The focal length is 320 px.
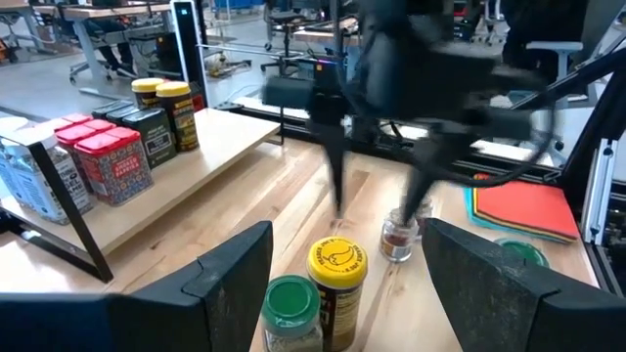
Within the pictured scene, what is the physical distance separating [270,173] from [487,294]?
51.6 centimetres

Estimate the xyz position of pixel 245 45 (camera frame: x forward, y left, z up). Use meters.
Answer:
(3.974, 0.871, 1.678)

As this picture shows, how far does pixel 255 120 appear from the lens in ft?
2.165

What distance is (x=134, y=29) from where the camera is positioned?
132.56 inches

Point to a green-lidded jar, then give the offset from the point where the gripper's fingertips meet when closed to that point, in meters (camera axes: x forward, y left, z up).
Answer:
[290, 311], offset (0.108, 0.027, -0.073)

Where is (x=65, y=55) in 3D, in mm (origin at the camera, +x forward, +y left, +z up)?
(4358, 3482, 1718)

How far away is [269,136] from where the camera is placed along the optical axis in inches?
24.35

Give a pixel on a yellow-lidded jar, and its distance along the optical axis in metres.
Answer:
(336, 284), 0.234 metres

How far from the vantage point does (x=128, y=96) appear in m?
3.179

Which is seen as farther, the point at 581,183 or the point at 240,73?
the point at 240,73

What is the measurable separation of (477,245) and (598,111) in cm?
53.9

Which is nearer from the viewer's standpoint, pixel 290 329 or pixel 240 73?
pixel 290 329

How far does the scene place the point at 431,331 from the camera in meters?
0.321

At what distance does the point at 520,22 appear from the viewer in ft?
5.992

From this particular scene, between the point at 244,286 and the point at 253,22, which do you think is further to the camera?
the point at 253,22

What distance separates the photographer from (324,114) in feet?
0.696

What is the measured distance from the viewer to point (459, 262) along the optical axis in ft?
0.270

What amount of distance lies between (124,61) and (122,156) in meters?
3.877

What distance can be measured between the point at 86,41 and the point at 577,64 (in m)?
4.089
